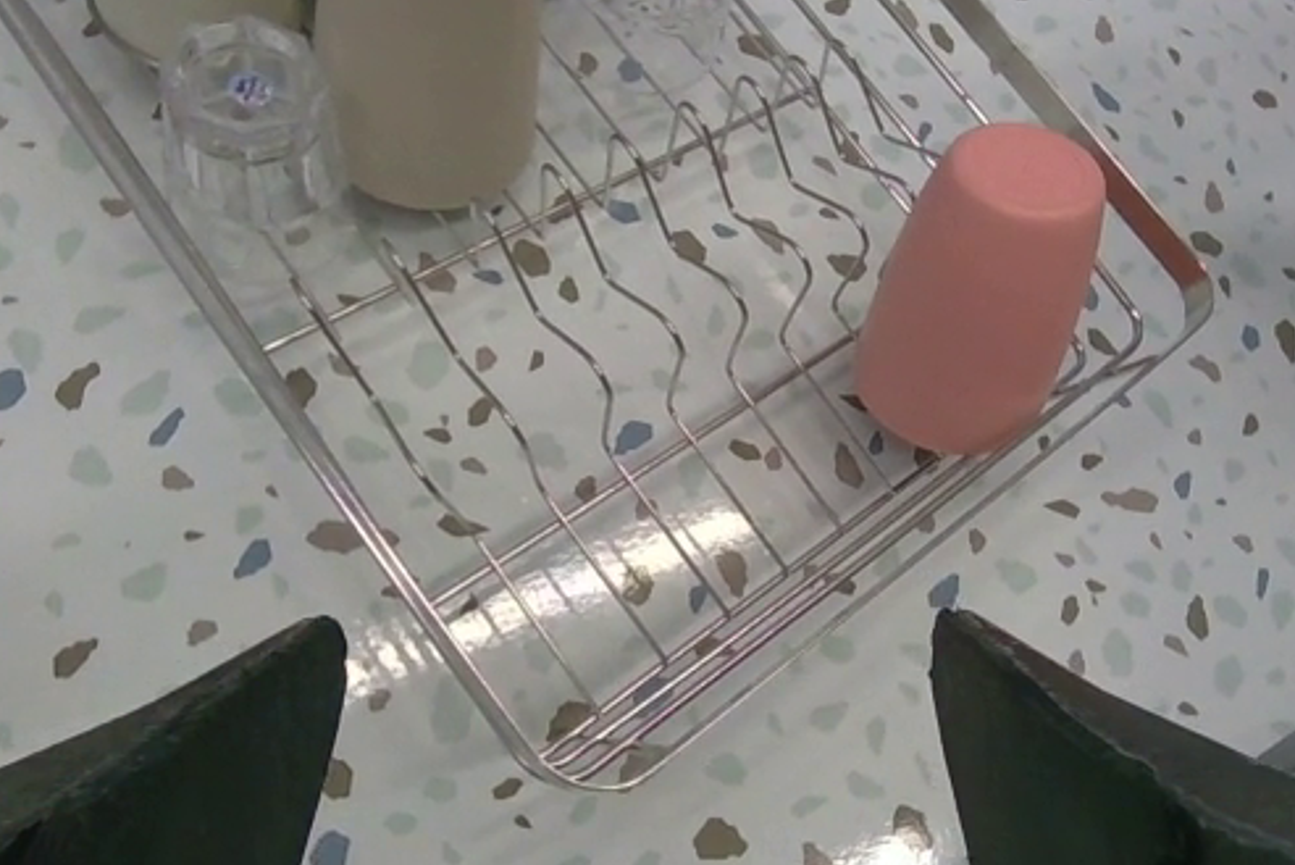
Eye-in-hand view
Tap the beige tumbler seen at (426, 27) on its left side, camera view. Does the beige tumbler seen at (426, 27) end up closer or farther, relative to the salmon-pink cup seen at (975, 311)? closer
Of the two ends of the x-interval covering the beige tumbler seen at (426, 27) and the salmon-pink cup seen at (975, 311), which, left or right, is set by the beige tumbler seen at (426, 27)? left
